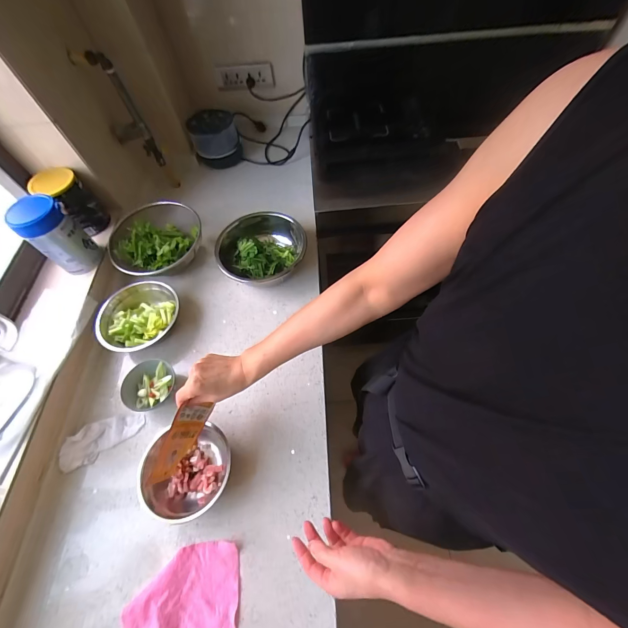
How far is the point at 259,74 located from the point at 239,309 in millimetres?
975

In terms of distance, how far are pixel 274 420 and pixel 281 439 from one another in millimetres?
40

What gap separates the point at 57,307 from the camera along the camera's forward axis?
2.533ft

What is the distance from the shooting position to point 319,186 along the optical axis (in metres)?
1.017

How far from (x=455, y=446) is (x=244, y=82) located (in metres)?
1.432

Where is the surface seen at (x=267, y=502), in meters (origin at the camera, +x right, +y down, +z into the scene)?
(-0.086, 0.353, 0.587)

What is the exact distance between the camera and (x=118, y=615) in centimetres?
52.1

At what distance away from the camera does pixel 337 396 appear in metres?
1.488

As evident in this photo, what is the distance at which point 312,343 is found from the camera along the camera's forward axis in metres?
0.473

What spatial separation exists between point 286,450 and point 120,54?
119.8cm

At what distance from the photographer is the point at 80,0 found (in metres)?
0.779

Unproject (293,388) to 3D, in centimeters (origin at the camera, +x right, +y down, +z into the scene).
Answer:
(-4.4, 16.6, 69.0)

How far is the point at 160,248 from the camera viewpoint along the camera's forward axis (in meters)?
0.840

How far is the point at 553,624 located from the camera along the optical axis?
28.5cm

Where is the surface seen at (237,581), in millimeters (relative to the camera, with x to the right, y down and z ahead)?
(-129, 456, 536)

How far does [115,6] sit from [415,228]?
101.2cm

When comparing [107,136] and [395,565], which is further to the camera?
[107,136]

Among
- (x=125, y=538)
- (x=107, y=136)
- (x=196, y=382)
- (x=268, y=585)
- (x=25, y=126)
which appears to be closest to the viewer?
(x=196, y=382)

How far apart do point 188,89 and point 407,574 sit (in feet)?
4.701

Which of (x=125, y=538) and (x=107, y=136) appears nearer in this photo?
(x=125, y=538)

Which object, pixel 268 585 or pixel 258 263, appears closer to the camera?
pixel 268 585

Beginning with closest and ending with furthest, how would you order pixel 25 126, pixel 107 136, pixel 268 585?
pixel 268 585 → pixel 25 126 → pixel 107 136

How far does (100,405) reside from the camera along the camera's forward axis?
712 mm
